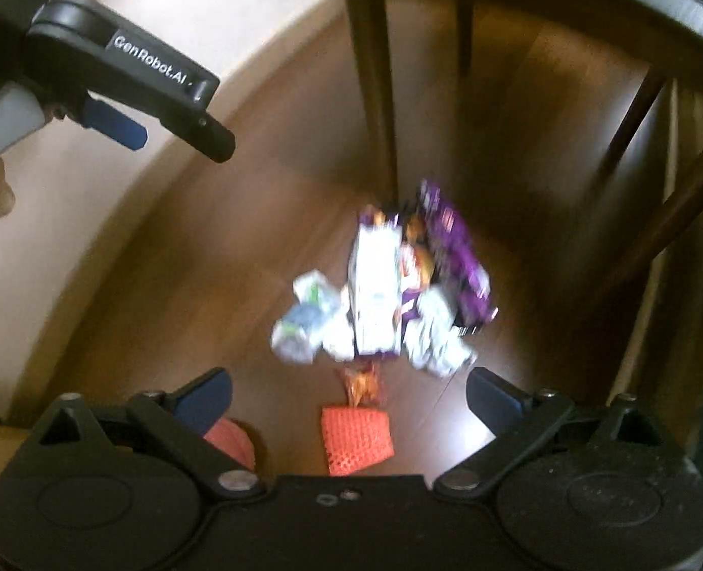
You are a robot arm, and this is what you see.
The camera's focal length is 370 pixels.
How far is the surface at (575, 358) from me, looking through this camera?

Roughly 480 millimetres from the viewpoint.

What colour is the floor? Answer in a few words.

Dark brown.

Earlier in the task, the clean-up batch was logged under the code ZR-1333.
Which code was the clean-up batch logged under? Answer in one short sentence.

The clean-up batch was logged under the code ZR-1333.

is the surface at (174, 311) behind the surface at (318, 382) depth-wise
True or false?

true

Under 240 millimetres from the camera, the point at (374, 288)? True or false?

false

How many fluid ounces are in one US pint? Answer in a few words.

16 US fluid ounces.

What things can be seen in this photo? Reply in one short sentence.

A pile of crumpled wrappers, a red textured piece, dark furniture legs, a wooden floor and black gripper parts are in view.

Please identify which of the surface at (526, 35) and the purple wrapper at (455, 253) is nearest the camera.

The purple wrapper at (455, 253) sits closer.

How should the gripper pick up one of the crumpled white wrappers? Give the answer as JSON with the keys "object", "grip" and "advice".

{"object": "crumpled white wrapper", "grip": "light pinch", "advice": "Close the jaws gently around the bunched part and lift slowly so it does not slip or tear."}

